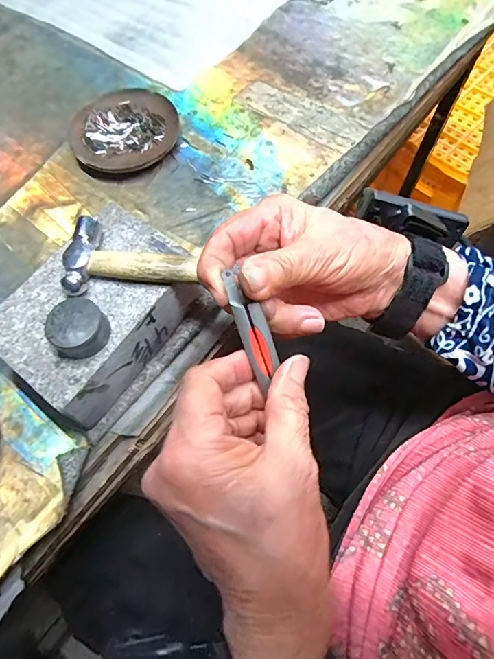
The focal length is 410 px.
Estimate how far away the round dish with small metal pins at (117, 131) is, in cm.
44.3
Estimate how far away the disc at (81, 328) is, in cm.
28.3
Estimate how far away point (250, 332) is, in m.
0.21
